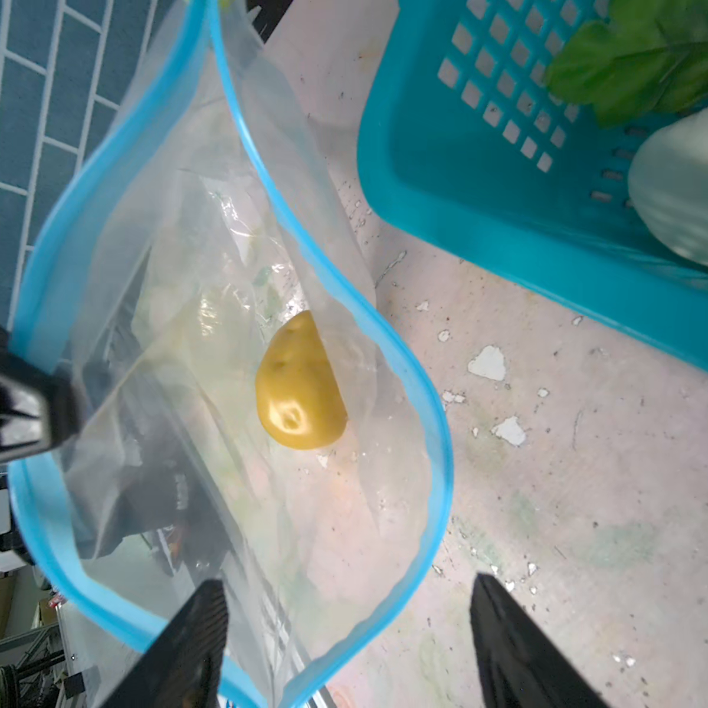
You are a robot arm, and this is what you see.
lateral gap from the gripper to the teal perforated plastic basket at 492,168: Right: 2.6 inches.
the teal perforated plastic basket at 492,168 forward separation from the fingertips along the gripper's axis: 4.9 inches.
